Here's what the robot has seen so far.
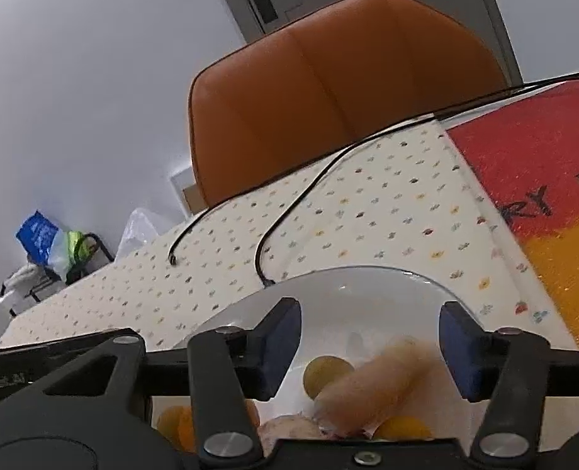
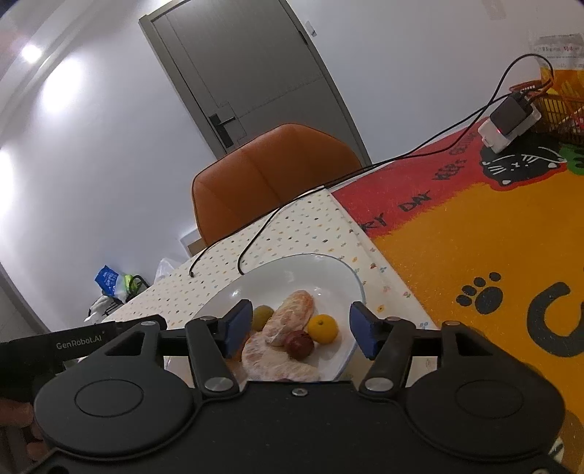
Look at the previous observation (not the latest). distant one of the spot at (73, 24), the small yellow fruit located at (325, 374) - the spot at (73, 24)
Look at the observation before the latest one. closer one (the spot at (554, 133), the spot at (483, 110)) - the spot at (554, 133)
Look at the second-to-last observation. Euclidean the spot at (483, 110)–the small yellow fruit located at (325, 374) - 35.3 cm
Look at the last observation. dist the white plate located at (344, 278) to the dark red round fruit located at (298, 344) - 7.0 cm
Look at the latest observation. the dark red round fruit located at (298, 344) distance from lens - 20.9 cm
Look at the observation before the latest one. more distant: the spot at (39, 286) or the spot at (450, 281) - the spot at (39, 286)
